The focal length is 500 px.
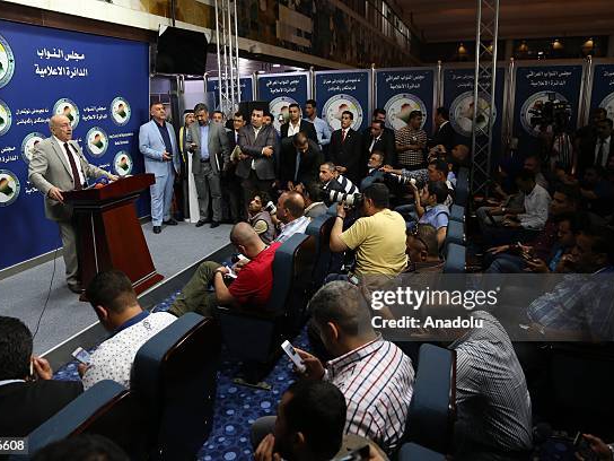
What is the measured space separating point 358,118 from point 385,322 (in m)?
5.26

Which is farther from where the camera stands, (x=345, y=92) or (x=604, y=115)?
(x=345, y=92)

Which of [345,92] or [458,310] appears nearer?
[458,310]

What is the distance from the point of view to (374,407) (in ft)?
5.39

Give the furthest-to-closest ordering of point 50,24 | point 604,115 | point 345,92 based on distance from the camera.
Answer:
point 345,92, point 604,115, point 50,24

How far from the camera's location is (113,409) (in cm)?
146

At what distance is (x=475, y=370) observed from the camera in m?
1.89

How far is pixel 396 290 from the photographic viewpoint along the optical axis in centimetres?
332

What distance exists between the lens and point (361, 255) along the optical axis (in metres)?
3.47

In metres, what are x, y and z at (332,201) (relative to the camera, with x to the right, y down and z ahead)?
(0.25, -0.28, 4.97)

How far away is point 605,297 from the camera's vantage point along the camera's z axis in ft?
8.67

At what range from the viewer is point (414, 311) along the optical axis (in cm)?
315

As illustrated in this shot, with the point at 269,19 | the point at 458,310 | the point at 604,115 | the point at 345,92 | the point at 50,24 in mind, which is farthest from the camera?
the point at 269,19

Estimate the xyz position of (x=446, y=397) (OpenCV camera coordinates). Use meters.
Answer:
(0.42, 0.50, 1.51)

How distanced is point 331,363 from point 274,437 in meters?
0.41

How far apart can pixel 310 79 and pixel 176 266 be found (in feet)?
13.0

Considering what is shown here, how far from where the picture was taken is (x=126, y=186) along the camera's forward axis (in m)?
4.27

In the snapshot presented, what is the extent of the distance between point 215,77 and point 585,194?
5.57 m

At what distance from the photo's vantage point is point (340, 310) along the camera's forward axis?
1904 mm

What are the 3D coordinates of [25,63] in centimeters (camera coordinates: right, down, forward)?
(-293, -173, 516)

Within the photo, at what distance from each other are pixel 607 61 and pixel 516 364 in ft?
21.4

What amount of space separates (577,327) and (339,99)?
584 cm

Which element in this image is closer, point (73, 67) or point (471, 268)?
point (471, 268)
